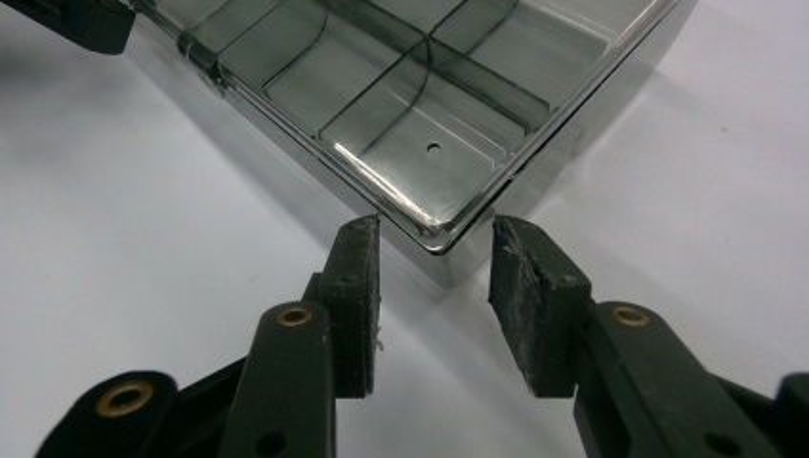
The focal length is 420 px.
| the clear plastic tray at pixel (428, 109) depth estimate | 15.9 cm |
